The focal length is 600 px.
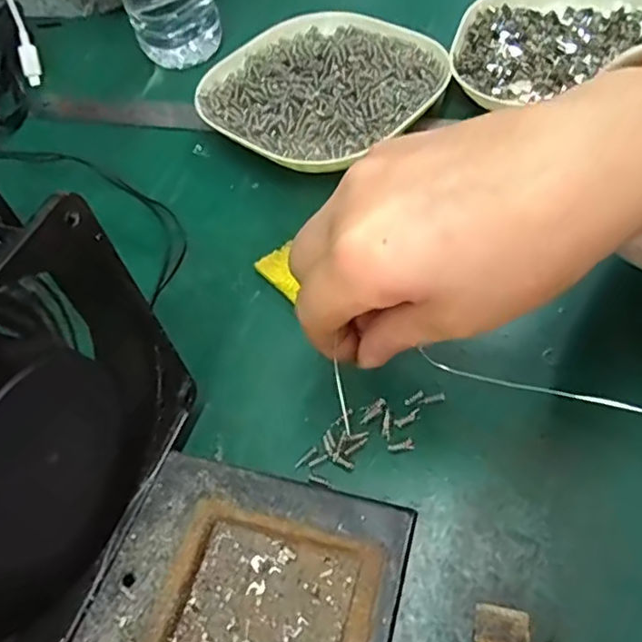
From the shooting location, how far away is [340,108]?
359mm

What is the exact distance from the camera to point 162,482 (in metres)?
0.243

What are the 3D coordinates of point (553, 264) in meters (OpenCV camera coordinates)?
(0.068, -0.016, 0.172)

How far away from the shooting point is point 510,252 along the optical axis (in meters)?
0.170

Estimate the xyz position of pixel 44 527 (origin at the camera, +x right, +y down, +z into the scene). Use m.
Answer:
(-0.088, 0.066, 0.195)

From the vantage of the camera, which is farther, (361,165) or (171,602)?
(171,602)

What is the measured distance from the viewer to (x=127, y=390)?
220 mm

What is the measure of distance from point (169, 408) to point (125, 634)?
0.268 feet

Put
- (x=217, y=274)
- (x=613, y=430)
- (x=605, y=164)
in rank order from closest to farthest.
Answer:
(x=605, y=164) → (x=613, y=430) → (x=217, y=274)

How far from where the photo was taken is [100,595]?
221 mm

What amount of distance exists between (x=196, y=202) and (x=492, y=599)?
0.841 feet

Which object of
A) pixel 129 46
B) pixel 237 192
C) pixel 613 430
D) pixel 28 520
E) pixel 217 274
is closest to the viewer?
pixel 28 520

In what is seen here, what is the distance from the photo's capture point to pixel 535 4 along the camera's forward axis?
1.323 feet

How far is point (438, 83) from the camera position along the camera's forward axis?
358 mm

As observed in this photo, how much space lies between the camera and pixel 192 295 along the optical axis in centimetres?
31.1

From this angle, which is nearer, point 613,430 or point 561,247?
point 561,247

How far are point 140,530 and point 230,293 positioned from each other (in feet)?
0.404

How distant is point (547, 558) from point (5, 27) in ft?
1.598

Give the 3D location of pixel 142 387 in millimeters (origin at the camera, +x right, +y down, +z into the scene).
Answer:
(-67, 25, 228)

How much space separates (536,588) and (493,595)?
0.051 ft

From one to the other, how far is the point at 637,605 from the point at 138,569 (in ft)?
0.584

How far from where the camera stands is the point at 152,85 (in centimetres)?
42.8

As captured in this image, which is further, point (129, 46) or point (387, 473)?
point (129, 46)
